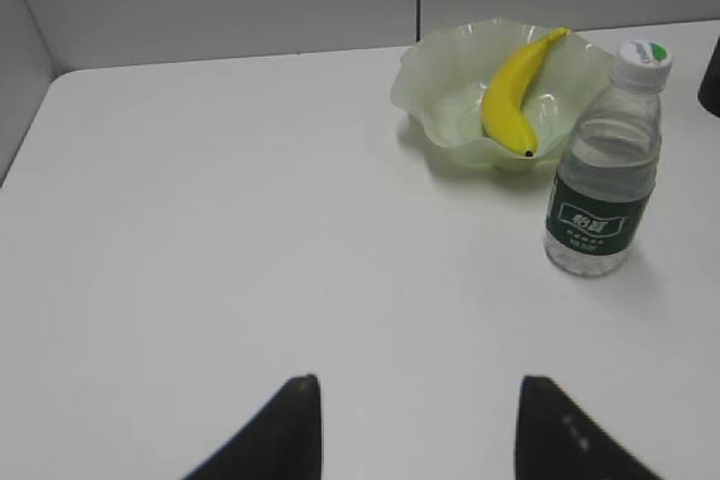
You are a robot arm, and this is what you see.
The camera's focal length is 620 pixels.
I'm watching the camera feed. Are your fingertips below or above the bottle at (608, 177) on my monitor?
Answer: below
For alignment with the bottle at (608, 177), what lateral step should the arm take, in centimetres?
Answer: 12.6 cm right
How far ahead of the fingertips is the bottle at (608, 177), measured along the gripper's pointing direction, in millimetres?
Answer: 287 mm
